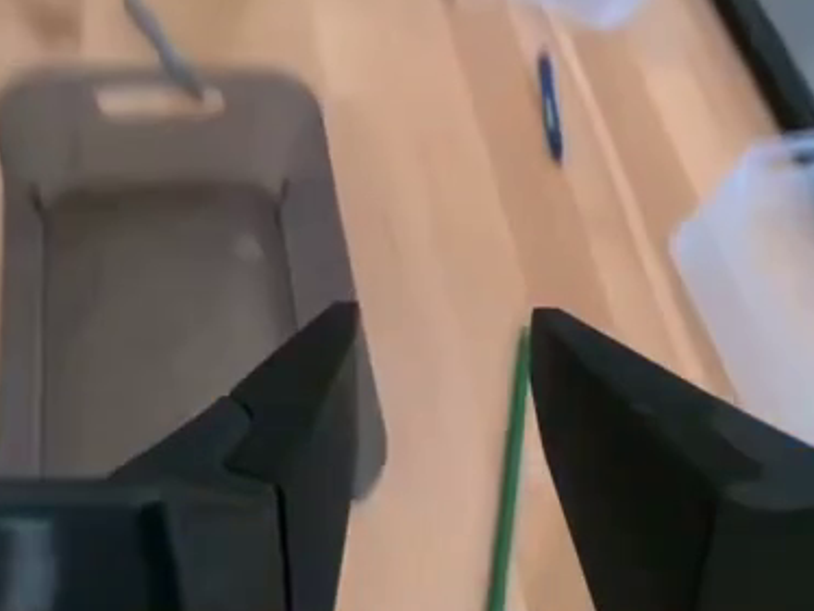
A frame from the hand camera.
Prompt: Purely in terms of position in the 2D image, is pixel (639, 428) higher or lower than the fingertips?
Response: lower

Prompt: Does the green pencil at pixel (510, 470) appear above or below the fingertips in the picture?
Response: below

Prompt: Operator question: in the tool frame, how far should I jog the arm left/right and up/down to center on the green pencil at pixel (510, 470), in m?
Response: right: 0.058 / down: 0.174

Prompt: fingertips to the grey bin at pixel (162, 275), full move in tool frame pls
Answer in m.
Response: left: 0.112 / down: 0.090 / forward: 0.224

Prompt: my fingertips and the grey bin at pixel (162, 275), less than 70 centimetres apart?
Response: yes

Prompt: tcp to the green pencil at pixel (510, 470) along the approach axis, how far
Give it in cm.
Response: 18.2

